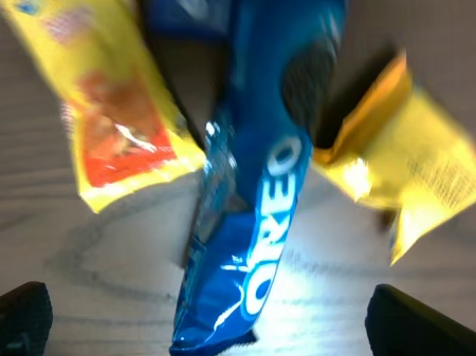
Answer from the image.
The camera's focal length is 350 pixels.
- Counting pixel rows from the top of the image, which of the cookie packet at <404, 162> or the dark blue packet at <286, 30> has the higher row index?
- the cookie packet
- If the camera pans right, will the cookie packet at <404, 162> drift toward the middle of the frame?
- yes
- To keep a tool well away from the cookie packet at <404, 162>, on which side of the dark blue packet at <286, 30> should it wait, right or left in the image?
- left
